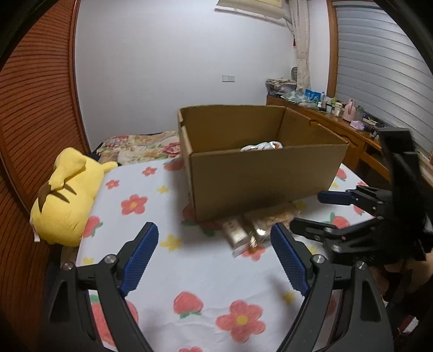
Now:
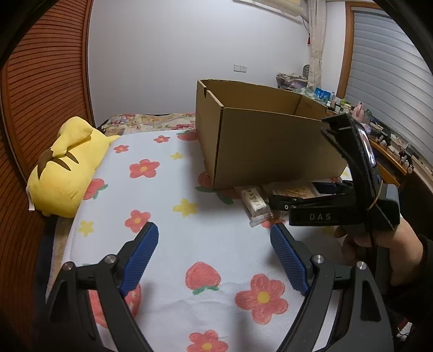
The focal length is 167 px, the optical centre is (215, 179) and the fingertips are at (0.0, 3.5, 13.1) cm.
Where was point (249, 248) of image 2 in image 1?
[229, 277]
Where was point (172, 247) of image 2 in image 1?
[160, 278]
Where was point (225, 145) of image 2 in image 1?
[198, 187]
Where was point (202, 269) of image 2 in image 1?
[187, 297]
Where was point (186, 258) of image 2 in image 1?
[173, 288]
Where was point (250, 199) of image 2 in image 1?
[231, 231]
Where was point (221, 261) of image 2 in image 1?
[203, 290]
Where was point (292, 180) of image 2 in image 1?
[274, 205]
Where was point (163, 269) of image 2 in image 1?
[153, 297]
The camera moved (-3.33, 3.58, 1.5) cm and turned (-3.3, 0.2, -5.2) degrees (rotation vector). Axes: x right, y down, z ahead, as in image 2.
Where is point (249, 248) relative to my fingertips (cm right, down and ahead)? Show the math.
Match in image 1: (229, 277)
Lens distortion: too large to triangulate
Depth by eye: about 17.7 cm
Right of the camera: about 3.9 cm
Down from the camera: about 7.9 cm
Offset = (right, down, depth) - fingertips = (3.9, 7.9, 17.7) - (0.0, 3.5, 13.1) = (3.9, 4.4, 4.6) cm
Is that point where the fingertips would close? no
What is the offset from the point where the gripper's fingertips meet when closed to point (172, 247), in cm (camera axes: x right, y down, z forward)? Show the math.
Match in image 1: (160, 278)
Lens distortion: too large to triangulate
Depth by eye: about 16.9 cm
Right of the camera: about -4.7 cm
Down from the camera: about 7.5 cm
Offset = (right, down, depth) - fingertips = (-4.7, 7.5, 16.9) - (0.0, 3.5, 13.1) = (-4.7, 4.0, 3.8) cm
Is that point where the fingertips would close? no
